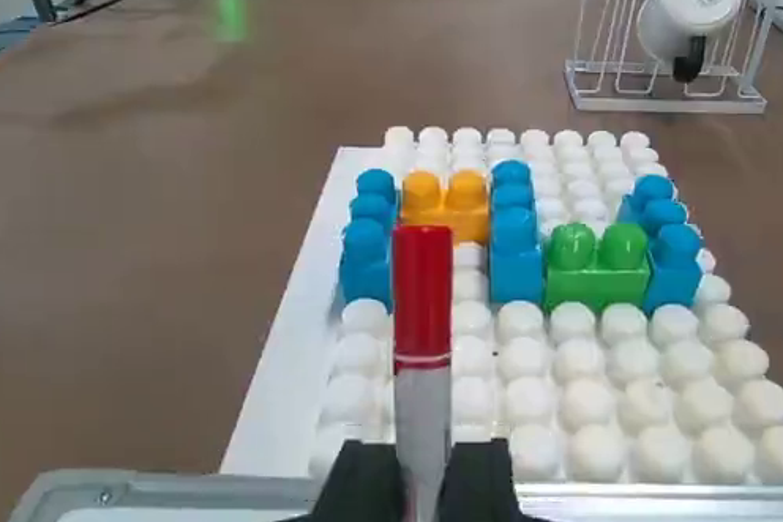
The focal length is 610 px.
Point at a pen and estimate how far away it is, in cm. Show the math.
Pixel: (420, 319)
Edge pixels: (397, 439), (449, 439)
Size in pixels = 449 - 397 = 52 px
Real size ≈ 1.1 cm
Depth = focal length × real size / size in pixels = 610 × 1.1 / 52 = 12.9 cm
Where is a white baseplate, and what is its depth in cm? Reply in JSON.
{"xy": [618, 385], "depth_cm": 33.3}
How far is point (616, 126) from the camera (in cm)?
68.2
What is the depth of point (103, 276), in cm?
44.1
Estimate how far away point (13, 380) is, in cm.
36.1
